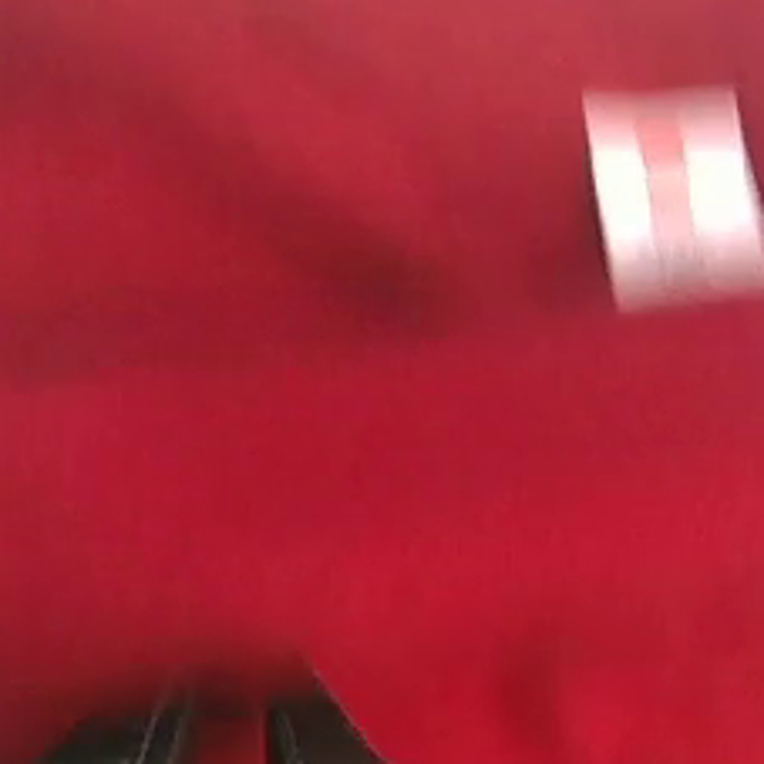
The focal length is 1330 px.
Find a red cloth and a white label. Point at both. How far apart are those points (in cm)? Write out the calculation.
Red cloth: pixel (247, 382), depth ~ 13.5 cm
White label: pixel (668, 156), depth ~ 17.2 cm
Difference across the image ~ 6.5 cm
Depth difference = 17.2 - 13.5 = 3.7 cm
Total distance = sqrt(difference across the image**2 + depth difference**2) = sqrt(6.5**2 + 3.7**2) = 7.5 cm
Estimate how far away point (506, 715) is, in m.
0.168
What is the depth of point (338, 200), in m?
0.152
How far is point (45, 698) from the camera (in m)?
0.127
